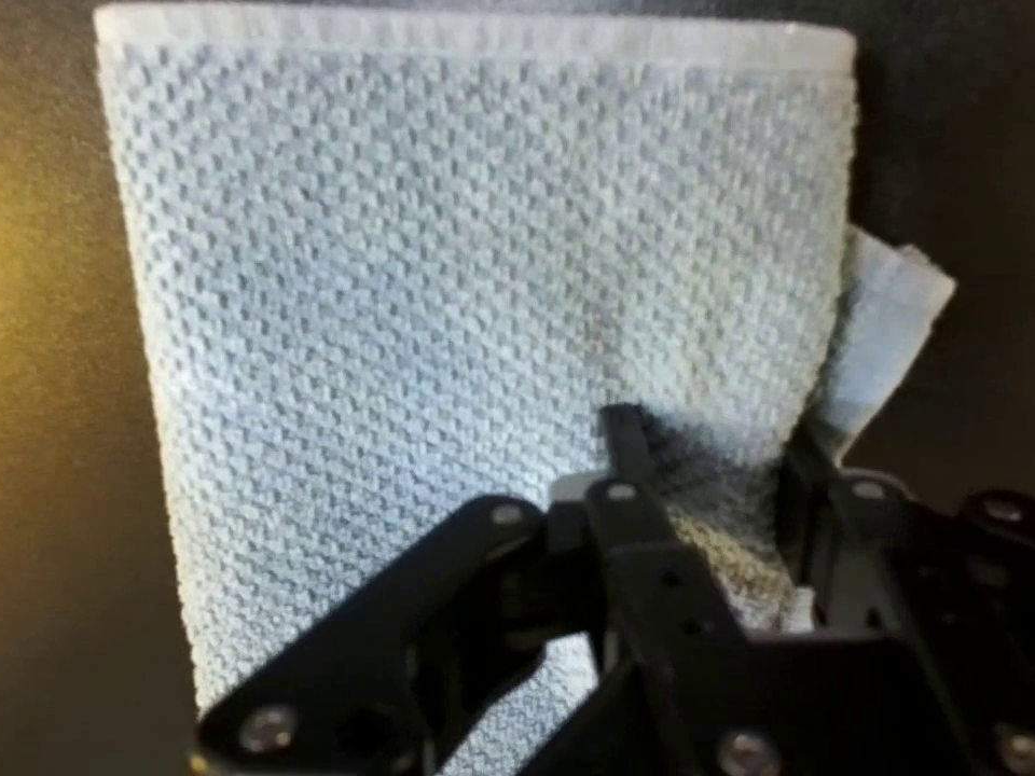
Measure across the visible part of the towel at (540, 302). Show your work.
Actual span ≈ 13.7 cm
Edges: (148, 358), (843, 259)
Span in the image = sqrt((843 - 148)^2 + (358 - 259)^2) = 702 px
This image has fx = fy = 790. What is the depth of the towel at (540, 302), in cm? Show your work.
Depth = focal length * actual span / span in the image = 790 * 13.7 / 702 = 15.4 cm
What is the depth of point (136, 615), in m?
0.252
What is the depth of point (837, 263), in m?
0.149
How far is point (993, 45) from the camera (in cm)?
13.8
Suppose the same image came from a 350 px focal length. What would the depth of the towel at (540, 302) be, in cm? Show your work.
Depth = focal length * actual span / span in the image = 350 * 13.7 / 702 = 6.8 cm
